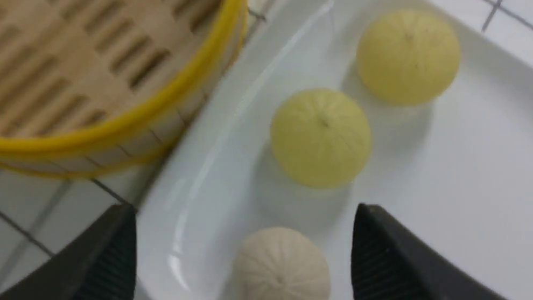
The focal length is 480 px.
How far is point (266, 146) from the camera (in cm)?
28.5
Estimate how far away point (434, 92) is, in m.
0.26
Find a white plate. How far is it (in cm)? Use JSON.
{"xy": [463, 174], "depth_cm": 28.0}
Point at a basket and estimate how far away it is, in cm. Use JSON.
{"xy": [64, 15], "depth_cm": 27.8}
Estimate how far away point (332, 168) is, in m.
0.24
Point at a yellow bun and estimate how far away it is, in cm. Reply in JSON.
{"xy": [408, 50], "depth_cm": 25.8}
